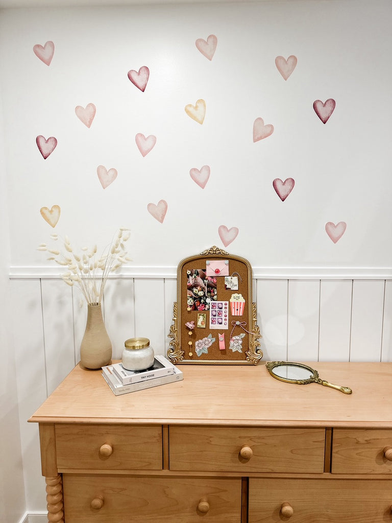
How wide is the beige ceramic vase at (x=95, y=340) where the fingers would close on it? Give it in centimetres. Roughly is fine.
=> Roughly 10cm.
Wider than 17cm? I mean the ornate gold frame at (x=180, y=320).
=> Yes.
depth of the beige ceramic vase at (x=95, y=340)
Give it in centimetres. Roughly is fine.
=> Roughly 168cm.
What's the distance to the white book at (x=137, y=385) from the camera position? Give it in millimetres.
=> Roughly 1545mm.
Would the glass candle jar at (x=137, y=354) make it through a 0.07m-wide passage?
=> No.
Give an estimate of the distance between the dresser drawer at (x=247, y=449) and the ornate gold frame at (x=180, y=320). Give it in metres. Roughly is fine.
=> Roughly 0.53m.
